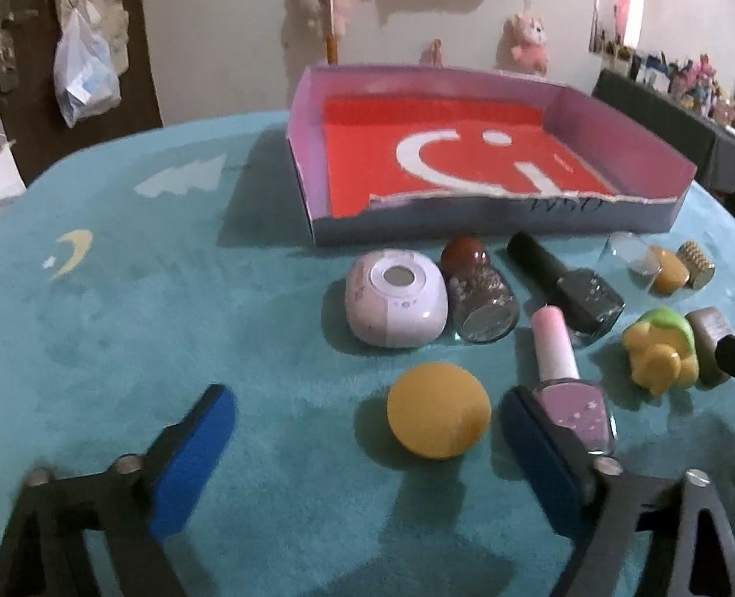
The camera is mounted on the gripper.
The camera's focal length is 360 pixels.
is the point at 375,358 nearer to camera compared to the point at 439,388
(yes/no) No
Estimate how far the point at 439,388 lies from the point at 176,107 in the physical scene. In centimetres, please. Just the number. 145.9
Give me the range from the camera to the point at 362,224. In centimetres, please. Just the number. 18.5
The point at 224,17 is how far from the camera (centimetres)? Just the number. 88.7
Work out how far the point at 398,330 is from the camera's viewpoint. In centimetres, please. Just the number. 14.4
